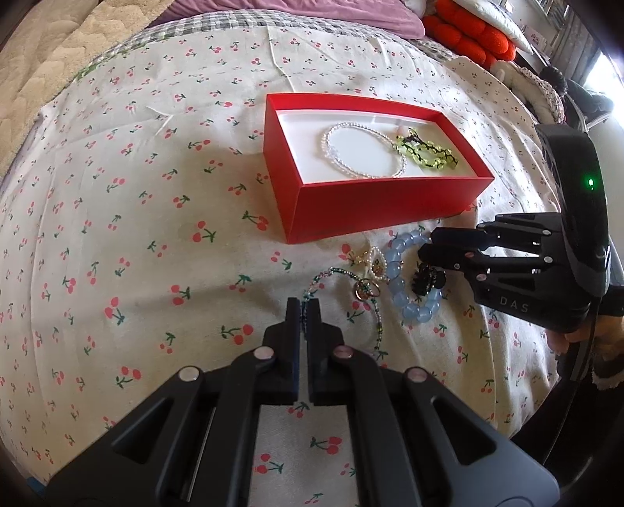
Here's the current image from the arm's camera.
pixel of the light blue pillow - Light blue pillow not found
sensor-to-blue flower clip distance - Not in this picture
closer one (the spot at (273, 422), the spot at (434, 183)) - The spot at (273, 422)
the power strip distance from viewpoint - Not in view
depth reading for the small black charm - 0.16 metres
